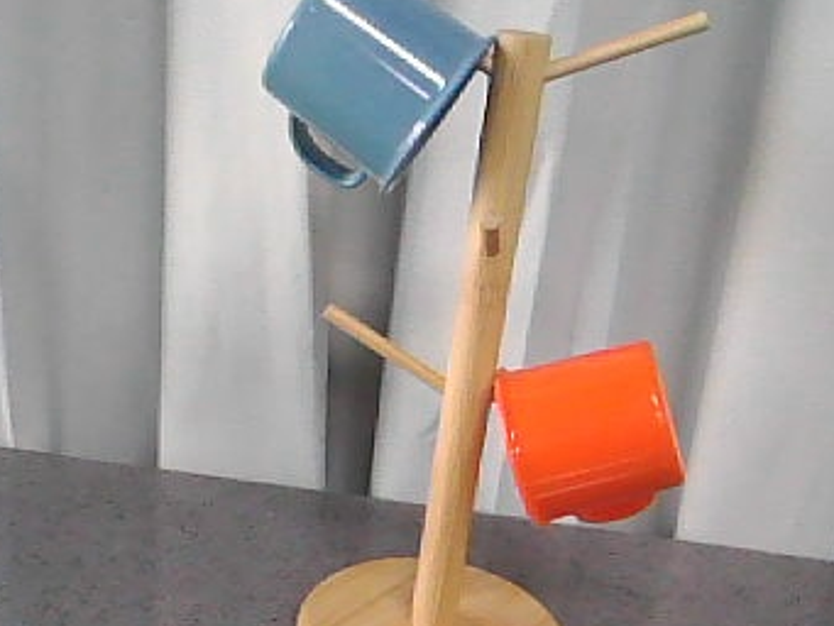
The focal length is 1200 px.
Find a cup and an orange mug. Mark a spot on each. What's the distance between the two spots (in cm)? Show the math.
Cup: at (370, 64), depth ≈ 44.8 cm
Orange mug: at (588, 424), depth ≈ 50.0 cm
Offset across the image ≈ 16.0 cm
Depth offset = 50.0 - 44.8 = 5.2 cm
Distance = √(offset across the image² + depth offset²) = √(16.0² + 5.2²) = 16.8 cm
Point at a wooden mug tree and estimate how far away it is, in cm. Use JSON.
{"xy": [431, 607], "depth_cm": 57.3}
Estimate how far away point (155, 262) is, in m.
0.695
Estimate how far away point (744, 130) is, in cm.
61.7
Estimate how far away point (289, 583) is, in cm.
63.0
